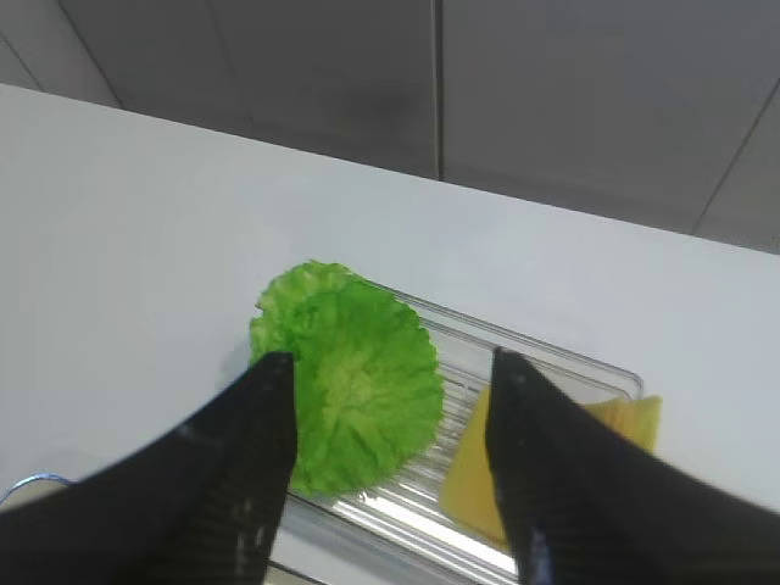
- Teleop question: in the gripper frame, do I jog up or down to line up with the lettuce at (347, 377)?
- down
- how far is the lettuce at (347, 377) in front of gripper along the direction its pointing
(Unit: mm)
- 200 mm
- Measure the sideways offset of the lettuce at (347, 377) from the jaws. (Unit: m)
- 0.025 m to the left
